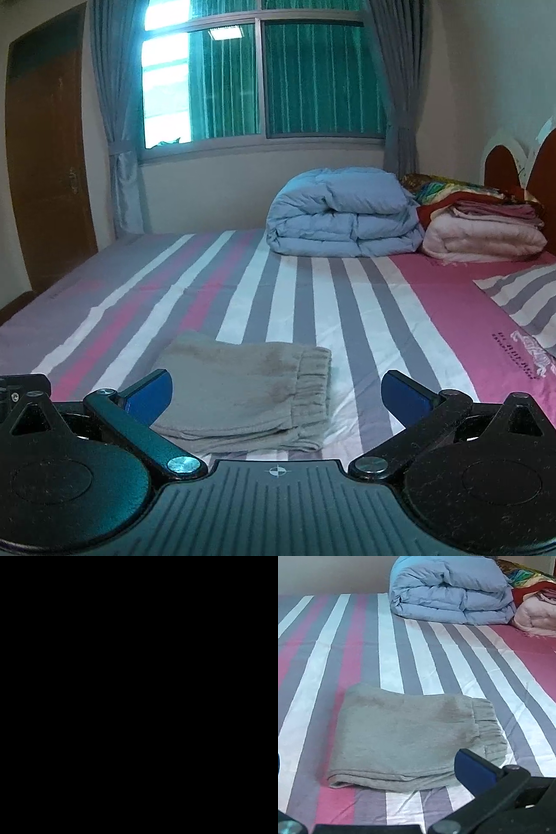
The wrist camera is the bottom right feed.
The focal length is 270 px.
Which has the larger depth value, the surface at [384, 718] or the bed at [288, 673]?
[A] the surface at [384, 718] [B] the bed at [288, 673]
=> B
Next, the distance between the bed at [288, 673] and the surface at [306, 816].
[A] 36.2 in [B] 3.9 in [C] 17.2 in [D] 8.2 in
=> C
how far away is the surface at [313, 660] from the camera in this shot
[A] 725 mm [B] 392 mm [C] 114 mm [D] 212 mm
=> A
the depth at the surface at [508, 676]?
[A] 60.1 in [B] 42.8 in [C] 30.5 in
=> C
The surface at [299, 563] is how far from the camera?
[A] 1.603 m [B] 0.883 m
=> A
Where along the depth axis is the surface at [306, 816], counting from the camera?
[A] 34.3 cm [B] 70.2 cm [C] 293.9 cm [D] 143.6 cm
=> A
